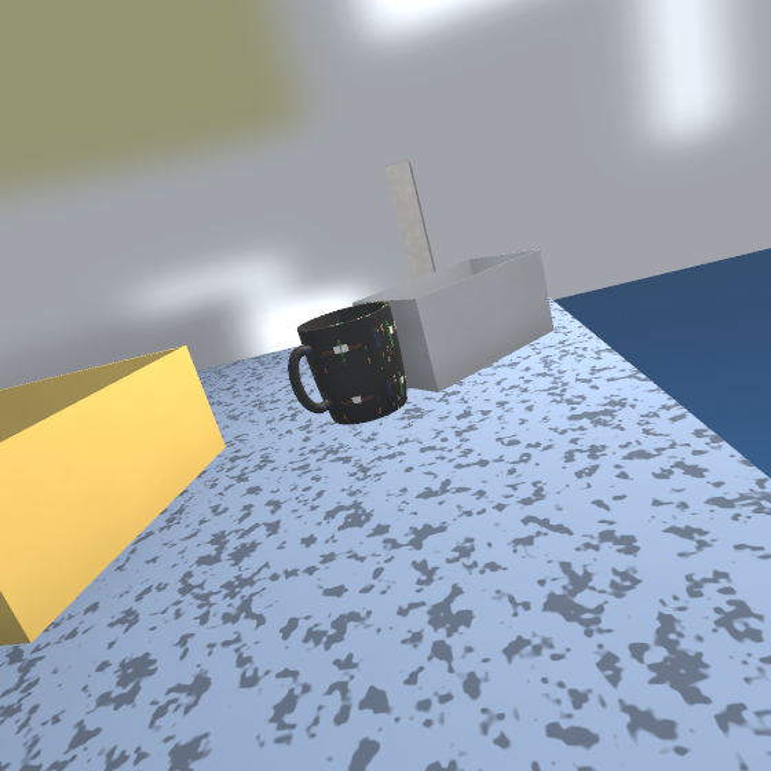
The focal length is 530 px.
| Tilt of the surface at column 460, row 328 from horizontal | 90° |
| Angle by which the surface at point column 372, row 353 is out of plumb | 2° |
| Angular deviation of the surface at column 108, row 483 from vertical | 0° |
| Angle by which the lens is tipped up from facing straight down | 73° |
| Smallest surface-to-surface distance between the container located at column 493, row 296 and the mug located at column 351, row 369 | 0.6 cm |
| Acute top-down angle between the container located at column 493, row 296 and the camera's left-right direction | 37° |
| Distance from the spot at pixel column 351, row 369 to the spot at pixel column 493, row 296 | 18.1 cm |
